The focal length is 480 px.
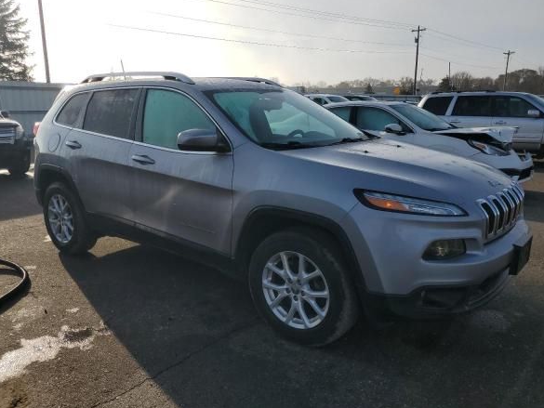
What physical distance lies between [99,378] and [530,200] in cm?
742

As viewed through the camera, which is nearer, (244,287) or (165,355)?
(165,355)

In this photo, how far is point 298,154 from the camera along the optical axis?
3232 mm

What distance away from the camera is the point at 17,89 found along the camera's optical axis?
62.3 ft

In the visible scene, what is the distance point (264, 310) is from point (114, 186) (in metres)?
1.86

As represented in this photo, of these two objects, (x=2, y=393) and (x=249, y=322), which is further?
(x=249, y=322)

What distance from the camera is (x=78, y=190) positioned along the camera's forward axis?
185 inches

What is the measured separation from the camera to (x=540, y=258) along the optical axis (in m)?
5.00

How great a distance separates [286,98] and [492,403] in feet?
9.27

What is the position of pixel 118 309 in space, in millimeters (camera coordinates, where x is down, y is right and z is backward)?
(852, -1234, -3860)

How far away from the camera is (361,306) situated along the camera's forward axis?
9.87ft

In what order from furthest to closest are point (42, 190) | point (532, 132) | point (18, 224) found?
point (532, 132), point (18, 224), point (42, 190)

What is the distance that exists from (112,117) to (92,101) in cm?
46

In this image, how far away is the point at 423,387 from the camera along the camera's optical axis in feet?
9.23

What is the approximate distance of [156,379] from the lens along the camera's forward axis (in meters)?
2.91

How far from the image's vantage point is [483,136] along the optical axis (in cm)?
770

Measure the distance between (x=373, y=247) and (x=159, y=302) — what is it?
2035 mm

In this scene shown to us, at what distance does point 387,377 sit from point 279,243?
1.04m

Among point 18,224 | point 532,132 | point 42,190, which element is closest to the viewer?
point 42,190

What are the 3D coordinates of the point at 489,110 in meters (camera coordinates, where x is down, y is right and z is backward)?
(-2.15, 4.98, -11.03)

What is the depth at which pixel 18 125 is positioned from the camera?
32.7 ft

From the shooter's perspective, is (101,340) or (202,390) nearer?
(202,390)

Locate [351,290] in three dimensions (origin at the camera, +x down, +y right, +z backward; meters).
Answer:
(0.53, 0.48, -2.94)
